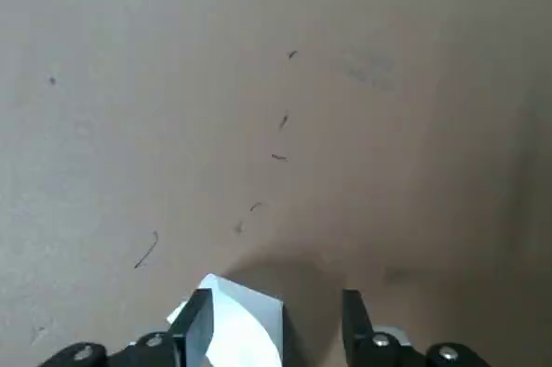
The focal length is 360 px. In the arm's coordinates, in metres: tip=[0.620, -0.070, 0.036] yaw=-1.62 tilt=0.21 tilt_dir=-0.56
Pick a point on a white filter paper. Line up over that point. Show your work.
White filter paper: at (245, 334)
Spot straight below the gripper: (276, 287)
Gap right in the picture: about -0.014 m
Gap up in the picture: about -0.014 m
Picture right, in the arm's axes = (cos(yaw), sin(yaw)) = (cos(-1.62), sin(-1.62)) = (-0.049, -0.999)
Picture up, in the arm's axes = (-sin(yaw), cos(yaw)) = (0.999, -0.049)
Move = gap right * picture right + gap up * picture up = -0.014 * (-0.049, -0.999) + (-0.014) * (0.999, -0.049) = (-0.013, 0.015) m
New position = tip + move = (0.620, -0.070) + (-0.013, 0.015) = (0.607, -0.055) m
Length of the move = sqrt((-0.013)^2 + 0.015^2) = 0.01985 m
Lined up before the move (within 0.02 m)? 0.01985 < 0.02, so yes
